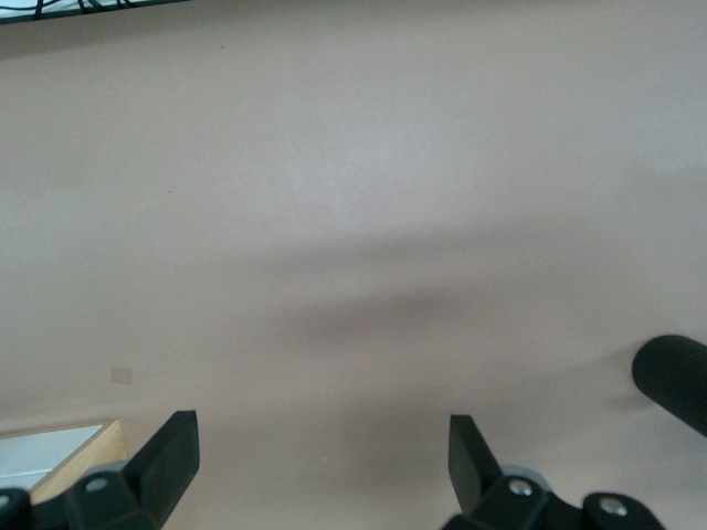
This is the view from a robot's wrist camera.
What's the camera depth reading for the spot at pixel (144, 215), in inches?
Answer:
21.4 inches
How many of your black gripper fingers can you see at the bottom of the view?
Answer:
Two of my black gripper fingers are visible.
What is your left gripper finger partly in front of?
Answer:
A wooden-edged object with a pale panel
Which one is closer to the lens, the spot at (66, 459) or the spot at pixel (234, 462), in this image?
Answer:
The spot at (66, 459)
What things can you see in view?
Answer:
Two black gripper fingers, a black cylinder, a wooden-edged object, dark cables, a pale plain surface
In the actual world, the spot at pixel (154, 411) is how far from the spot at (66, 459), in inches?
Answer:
4.4 inches
